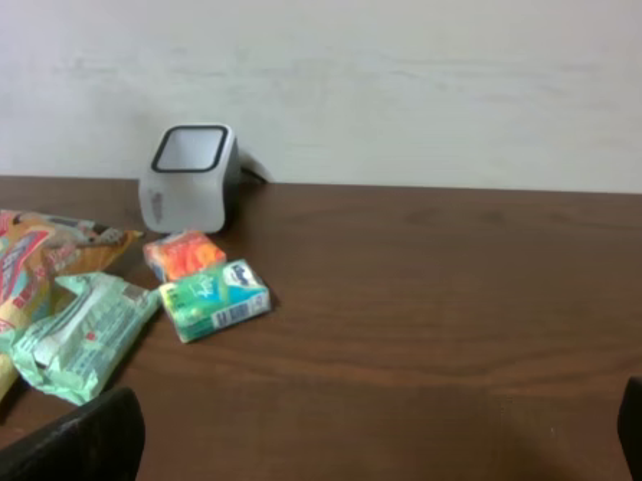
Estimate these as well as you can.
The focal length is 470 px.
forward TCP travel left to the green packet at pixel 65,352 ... 17.4 centimetres.
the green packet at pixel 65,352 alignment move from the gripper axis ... Left: 20.0 centimetres; down: 10.9 centimetres.
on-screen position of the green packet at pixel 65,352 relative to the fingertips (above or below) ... Above.
